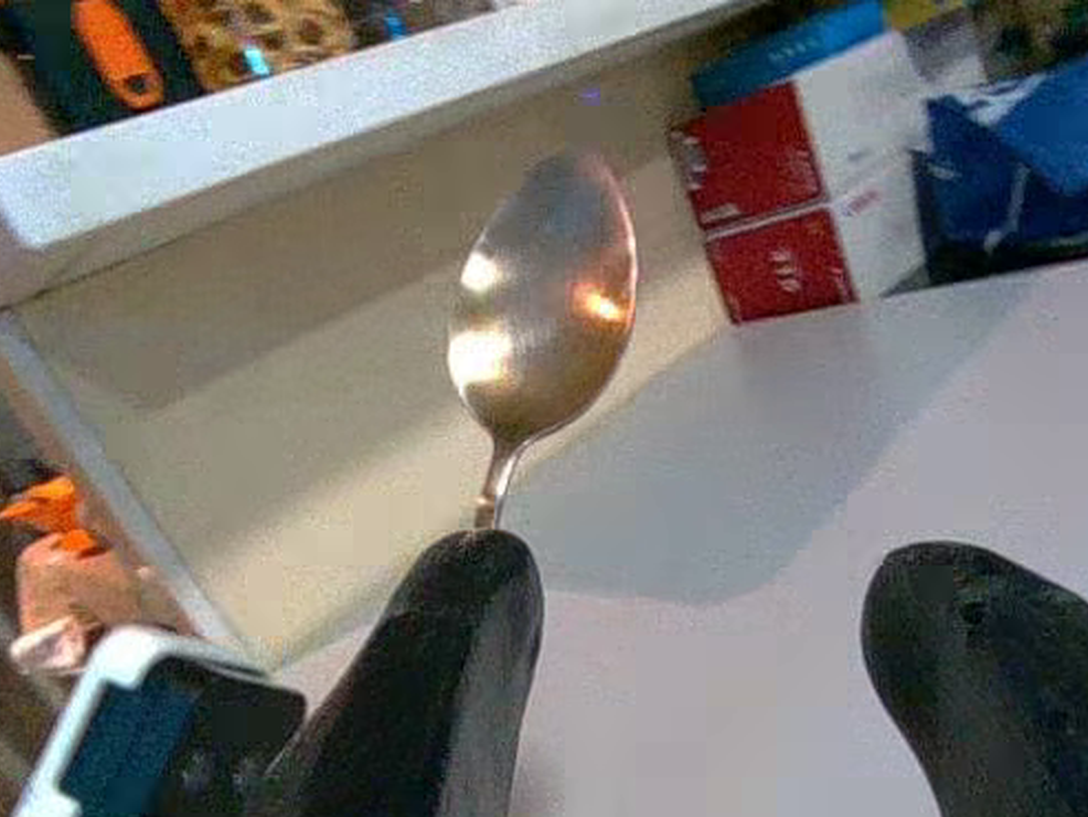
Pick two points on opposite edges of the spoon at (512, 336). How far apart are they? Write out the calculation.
Real size: about 3.9 cm
Edges: (451, 323), (619, 359)
Apparent size = sqrt((619 - 451)^2 + (359 - 323)^2) = 172 px
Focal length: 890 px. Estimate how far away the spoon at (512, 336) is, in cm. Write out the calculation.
Depth = focal length * real size / apparent size = 890 * 3.9 / 172 = 20.2 cm
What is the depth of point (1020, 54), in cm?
98.6
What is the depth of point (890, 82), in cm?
81.4
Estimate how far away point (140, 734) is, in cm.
18.7
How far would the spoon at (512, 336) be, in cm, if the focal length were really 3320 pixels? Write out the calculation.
Depth = focal length * real size / apparent size = 3320 * 3.9 / 172 = 75.3 cm
